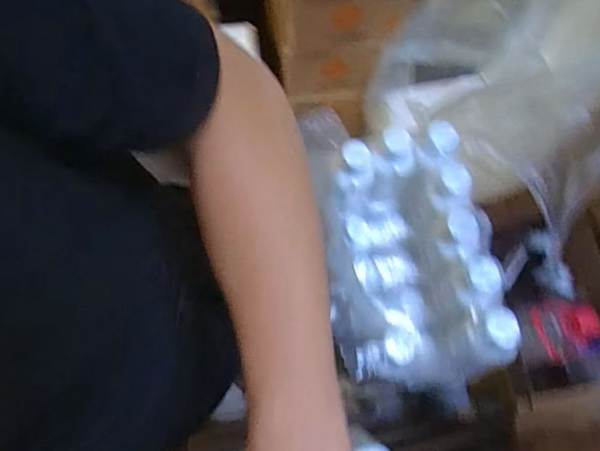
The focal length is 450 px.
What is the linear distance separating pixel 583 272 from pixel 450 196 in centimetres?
47.0

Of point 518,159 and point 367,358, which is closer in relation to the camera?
point 367,358

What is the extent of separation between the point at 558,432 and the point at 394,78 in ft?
2.768

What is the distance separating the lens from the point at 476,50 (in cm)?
99.2

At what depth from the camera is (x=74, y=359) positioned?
318 millimetres

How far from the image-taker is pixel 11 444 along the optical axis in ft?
0.928

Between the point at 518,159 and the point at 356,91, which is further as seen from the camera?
the point at 356,91

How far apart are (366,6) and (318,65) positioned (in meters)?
0.224

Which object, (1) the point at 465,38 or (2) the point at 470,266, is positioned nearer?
(2) the point at 470,266

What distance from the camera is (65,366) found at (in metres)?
0.314

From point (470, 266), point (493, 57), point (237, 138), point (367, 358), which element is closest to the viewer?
point (237, 138)

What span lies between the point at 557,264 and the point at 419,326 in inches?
9.95

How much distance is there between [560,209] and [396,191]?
0.249 metres

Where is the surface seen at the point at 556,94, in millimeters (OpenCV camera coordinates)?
(356, -181, 620)

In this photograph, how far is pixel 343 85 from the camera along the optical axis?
3.942 feet

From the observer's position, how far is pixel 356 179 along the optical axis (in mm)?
660

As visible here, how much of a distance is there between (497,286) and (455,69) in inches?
26.26

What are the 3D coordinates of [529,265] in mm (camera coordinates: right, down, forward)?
(382, 67, 744)

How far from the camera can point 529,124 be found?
657 millimetres

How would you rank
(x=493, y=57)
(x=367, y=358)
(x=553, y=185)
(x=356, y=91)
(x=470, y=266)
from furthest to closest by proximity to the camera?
(x=356, y=91) → (x=493, y=57) → (x=553, y=185) → (x=470, y=266) → (x=367, y=358)

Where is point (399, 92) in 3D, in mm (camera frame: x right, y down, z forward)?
(261, -346, 1170)

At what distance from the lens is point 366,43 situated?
105.5 centimetres

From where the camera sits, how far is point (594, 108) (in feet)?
1.965
